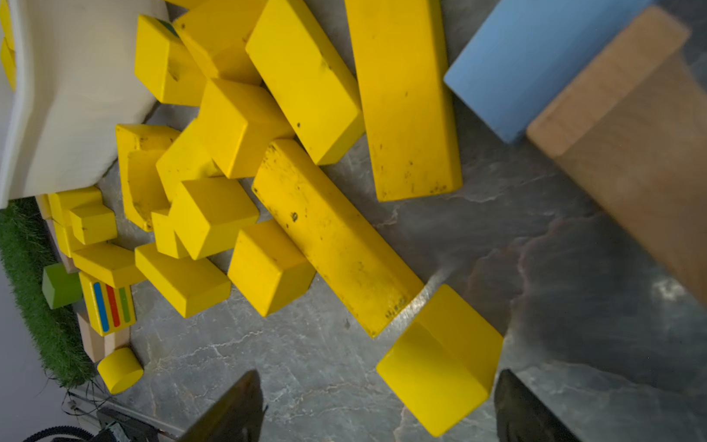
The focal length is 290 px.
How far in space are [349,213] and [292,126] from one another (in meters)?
0.05

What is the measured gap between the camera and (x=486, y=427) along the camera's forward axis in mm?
118

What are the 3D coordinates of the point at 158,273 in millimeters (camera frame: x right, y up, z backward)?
(-124, -31, -196)

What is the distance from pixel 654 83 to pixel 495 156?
0.138 ft

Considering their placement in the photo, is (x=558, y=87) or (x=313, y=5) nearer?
(x=558, y=87)

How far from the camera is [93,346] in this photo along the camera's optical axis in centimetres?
39.3

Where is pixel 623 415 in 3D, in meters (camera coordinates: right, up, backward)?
(0.090, -0.060, -0.090)

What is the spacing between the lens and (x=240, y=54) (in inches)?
5.35

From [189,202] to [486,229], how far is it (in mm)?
143

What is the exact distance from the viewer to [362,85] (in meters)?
0.10

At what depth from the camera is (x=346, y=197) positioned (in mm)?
137

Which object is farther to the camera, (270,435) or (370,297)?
(270,435)

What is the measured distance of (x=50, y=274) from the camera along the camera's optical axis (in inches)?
14.64

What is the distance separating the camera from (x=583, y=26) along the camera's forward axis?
0.223 ft

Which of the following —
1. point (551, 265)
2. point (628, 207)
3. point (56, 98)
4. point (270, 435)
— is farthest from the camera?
point (270, 435)

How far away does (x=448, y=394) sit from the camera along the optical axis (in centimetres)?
9.4

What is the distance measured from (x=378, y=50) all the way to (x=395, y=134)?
0.03 meters

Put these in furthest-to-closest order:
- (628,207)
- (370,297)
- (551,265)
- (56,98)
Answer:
(56,98)
(370,297)
(551,265)
(628,207)

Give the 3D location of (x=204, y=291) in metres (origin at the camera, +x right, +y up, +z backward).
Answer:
(-0.093, -0.041, -0.192)

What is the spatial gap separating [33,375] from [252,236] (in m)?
0.73

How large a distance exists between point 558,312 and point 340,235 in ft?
0.28

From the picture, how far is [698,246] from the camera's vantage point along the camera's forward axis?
61 millimetres

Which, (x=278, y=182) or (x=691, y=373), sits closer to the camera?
(x=691, y=373)
